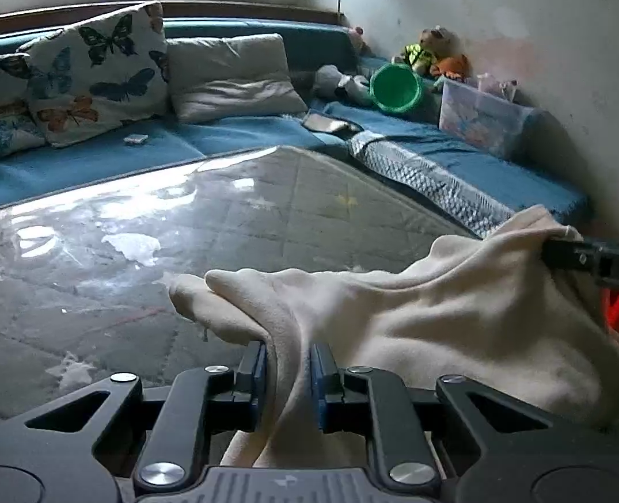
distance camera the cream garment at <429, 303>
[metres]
The depth is 0.186 m.
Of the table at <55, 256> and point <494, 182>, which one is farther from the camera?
It's point <494, 182>.
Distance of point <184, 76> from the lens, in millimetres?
1495 mm or so.
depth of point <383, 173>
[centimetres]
139.1 cm.
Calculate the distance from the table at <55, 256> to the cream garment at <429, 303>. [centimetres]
25.4 cm
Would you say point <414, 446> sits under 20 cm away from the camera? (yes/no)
Yes.
